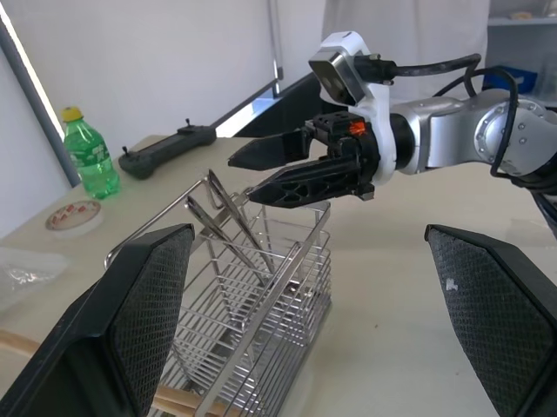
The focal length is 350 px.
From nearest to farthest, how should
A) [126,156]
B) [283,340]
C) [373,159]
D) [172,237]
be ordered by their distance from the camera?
1. [172,237]
2. [373,159]
3. [283,340]
4. [126,156]

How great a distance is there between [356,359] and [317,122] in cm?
21.1

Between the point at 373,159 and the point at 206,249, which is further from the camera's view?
the point at 206,249

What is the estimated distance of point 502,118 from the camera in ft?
0.834

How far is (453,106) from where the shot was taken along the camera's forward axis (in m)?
0.264

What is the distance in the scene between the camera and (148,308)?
0.070 meters

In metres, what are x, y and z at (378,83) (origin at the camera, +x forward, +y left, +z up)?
(0.240, -0.070, 0.089)

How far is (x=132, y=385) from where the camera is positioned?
64 mm

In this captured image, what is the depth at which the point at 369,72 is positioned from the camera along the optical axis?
0.762 feet

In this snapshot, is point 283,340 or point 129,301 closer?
point 129,301

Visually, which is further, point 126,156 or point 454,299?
point 126,156

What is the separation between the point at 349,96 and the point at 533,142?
0.476 ft

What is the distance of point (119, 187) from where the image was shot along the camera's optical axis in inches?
25.49

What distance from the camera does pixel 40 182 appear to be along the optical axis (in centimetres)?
82.1

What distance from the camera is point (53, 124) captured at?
825 millimetres

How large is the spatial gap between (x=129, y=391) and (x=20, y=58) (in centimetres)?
94.3

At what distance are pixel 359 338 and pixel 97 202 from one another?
495 millimetres

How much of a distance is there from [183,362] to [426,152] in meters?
0.262

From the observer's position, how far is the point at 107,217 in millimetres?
573

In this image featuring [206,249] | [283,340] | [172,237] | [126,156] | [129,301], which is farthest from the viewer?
[126,156]

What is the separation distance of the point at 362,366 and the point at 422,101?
0.759ft

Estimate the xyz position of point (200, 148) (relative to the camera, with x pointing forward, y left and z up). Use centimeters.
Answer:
(76.8, 17.2, 14.1)

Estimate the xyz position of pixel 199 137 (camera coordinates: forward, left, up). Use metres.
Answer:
(0.753, 0.171, 0.161)
